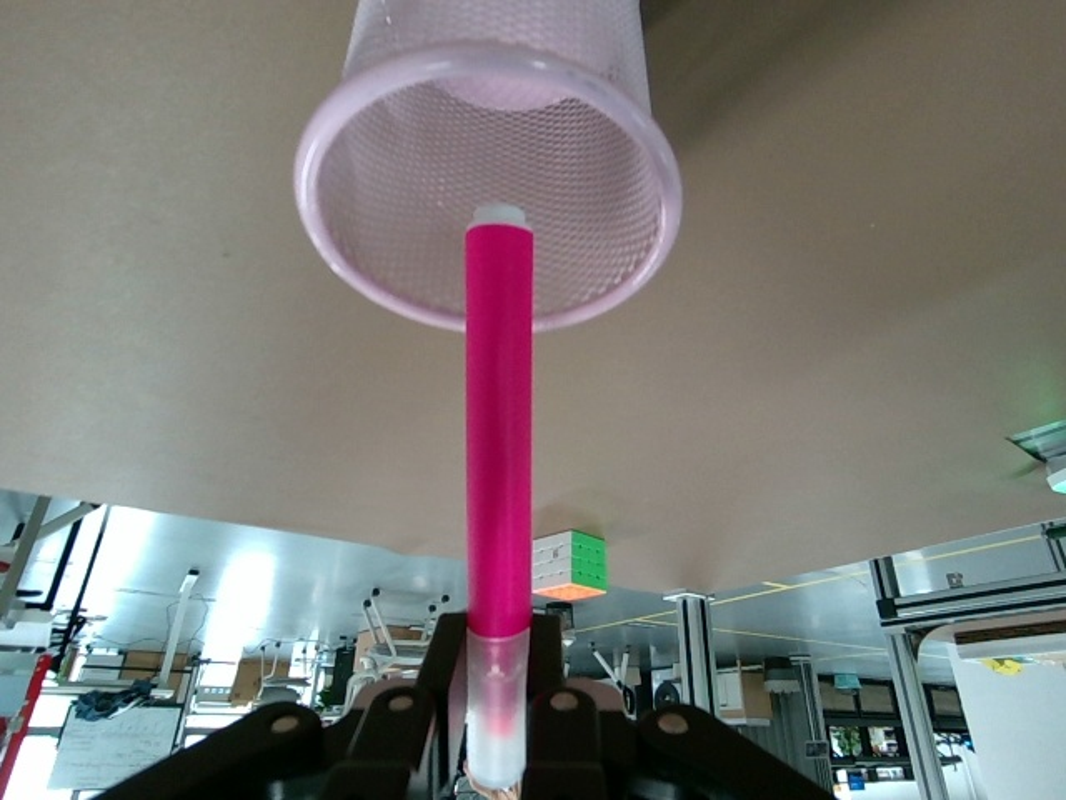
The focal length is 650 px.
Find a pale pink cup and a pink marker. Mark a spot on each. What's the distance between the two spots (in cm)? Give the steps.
Pale pink cup: pixel (498, 42), depth ≈ 12.0 cm
Pink marker: pixel (498, 434), depth ≈ 13.8 cm
Gap in the image plane ≈ 7.4 cm
Depth gap = 13.8 - 12.0 = 1.8 cm
Total distance = √(gap in the image plane² + depth gap²) = √(7.4² + 1.8²) = 7.6 cm
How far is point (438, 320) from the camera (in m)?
0.187
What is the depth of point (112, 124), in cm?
23.5
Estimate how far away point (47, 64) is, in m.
0.213
